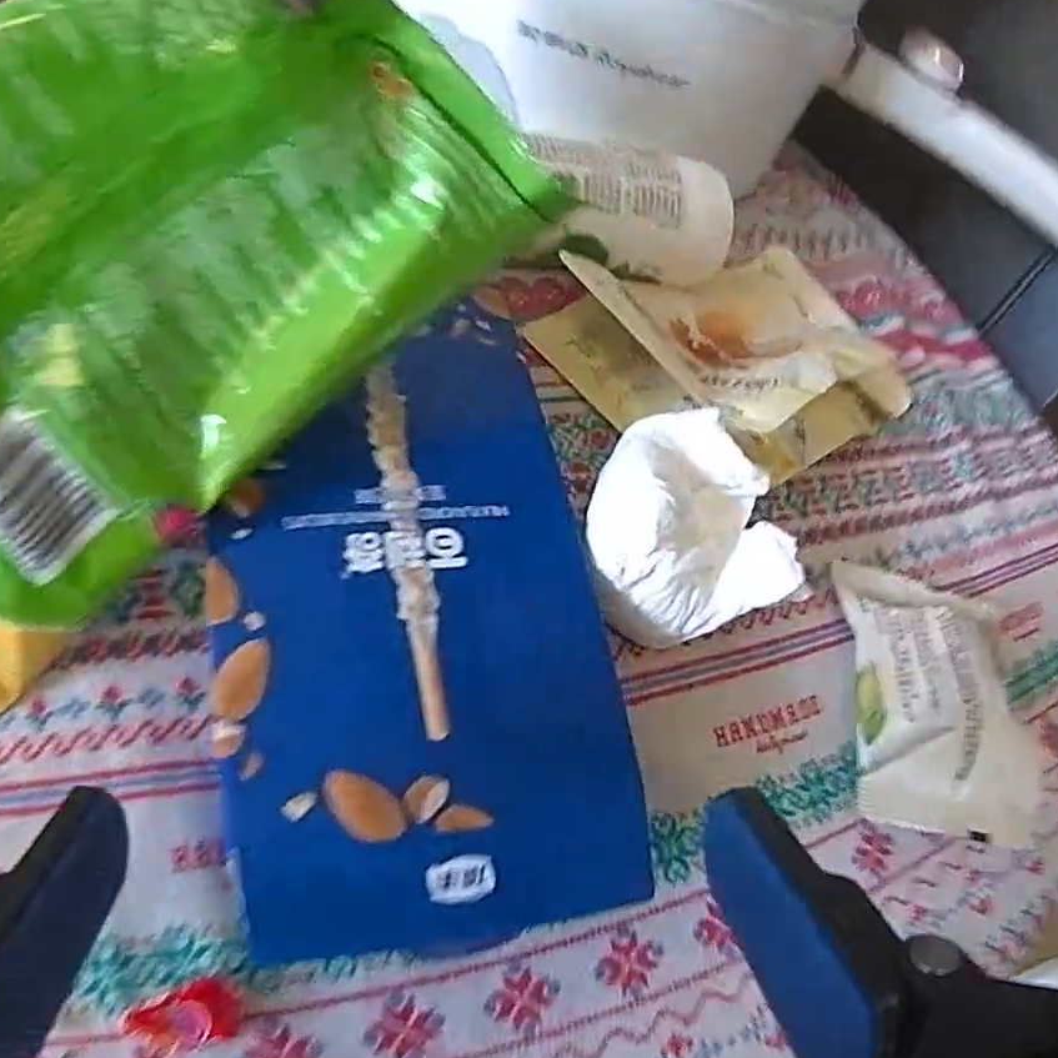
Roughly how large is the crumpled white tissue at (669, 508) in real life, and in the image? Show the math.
Real size: about 5.6 cm
Edge pixels: (633, 424), (722, 627)
Size in the image = sqrt((722 - 633)^2 + (627 - 424)^2) = 222 px
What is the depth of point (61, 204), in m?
0.124
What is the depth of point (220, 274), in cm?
14.3
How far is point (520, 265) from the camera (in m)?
0.257
